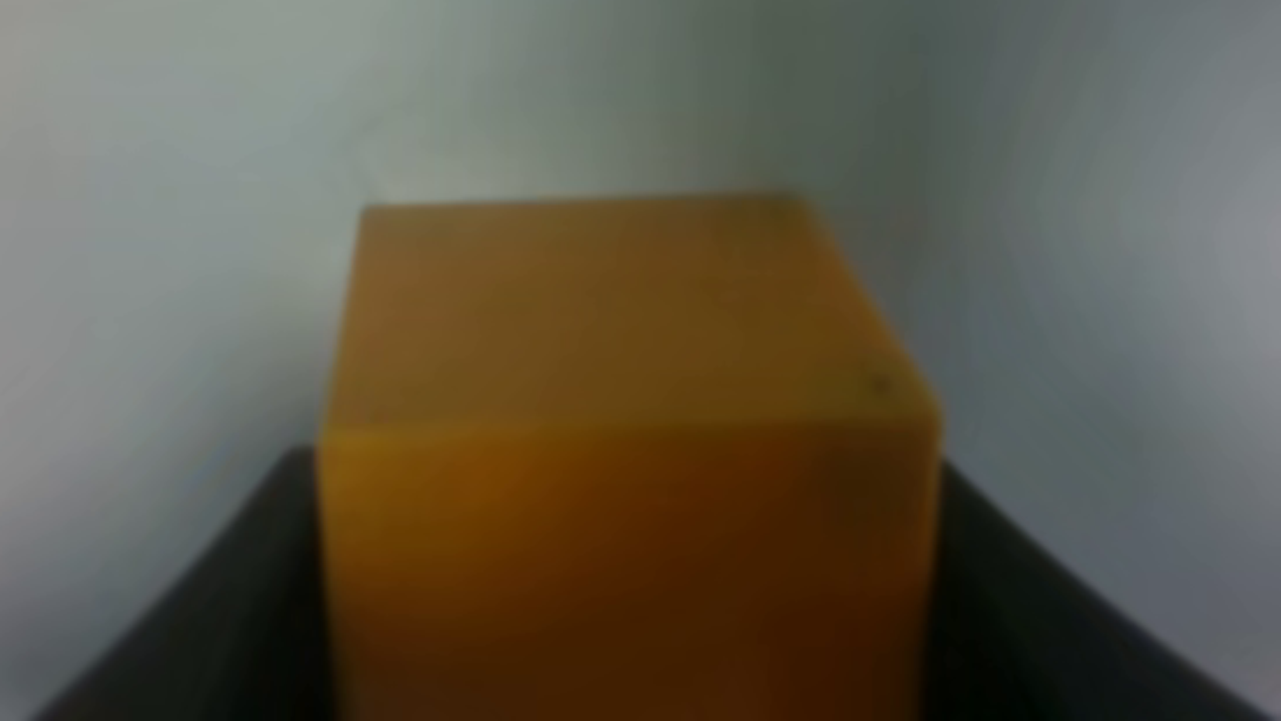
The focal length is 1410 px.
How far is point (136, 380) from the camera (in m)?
0.132
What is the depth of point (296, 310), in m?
0.131
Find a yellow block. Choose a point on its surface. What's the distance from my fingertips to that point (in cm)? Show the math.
Where the fingertips would meet: at (571, 517), depth ~ 12.0 cm
Yellow block: at (633, 436), depth ~ 10.2 cm
Forward = object depth - fingertip depth = 10.2 - 12.0 = -1.8 cm
Right of the fingertips ~ 0.4 cm
Down from the fingertips ~ -1.0 cm
Total distance = sqrt(forward**2 + right**2 + down**2) = sqrt((-1.8)**2 + 0.4**2 + (-1.0)**2) = 2.1 cm
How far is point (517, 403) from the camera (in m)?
0.103
